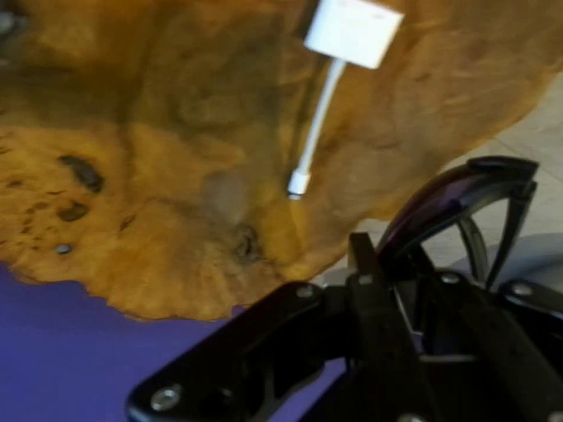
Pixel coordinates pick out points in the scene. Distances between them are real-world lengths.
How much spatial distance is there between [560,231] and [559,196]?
2.01 inches

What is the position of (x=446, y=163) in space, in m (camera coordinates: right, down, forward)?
(0.088, -0.026, 0.226)

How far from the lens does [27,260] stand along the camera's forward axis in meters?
0.244

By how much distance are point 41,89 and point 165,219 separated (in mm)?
101

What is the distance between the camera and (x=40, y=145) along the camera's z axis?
0.204m

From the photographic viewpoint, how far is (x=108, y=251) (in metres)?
0.266

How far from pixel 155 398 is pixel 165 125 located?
167 mm

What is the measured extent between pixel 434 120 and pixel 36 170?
0.650 ft

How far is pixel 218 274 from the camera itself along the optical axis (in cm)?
29.1

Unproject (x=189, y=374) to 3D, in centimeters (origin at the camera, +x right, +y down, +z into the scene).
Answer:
(-1.9, 3.4, 9.0)

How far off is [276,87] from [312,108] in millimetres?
23

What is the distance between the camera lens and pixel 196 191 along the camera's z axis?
0.840 feet

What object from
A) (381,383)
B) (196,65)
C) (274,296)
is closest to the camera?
(381,383)

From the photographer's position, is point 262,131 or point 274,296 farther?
point 262,131

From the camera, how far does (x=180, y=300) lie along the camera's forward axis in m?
0.302

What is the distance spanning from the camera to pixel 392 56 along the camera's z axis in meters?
0.212

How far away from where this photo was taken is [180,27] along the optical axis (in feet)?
0.644

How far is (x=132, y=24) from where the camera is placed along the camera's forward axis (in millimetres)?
188

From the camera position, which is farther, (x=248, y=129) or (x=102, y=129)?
(x=248, y=129)

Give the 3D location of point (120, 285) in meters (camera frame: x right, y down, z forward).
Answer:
(-0.104, 0.048, 0.284)

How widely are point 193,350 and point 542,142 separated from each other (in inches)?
11.24

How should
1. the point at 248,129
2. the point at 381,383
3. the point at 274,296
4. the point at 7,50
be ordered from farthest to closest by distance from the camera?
1. the point at 248,129
2. the point at 7,50
3. the point at 274,296
4. the point at 381,383

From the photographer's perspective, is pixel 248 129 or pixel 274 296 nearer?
pixel 274 296
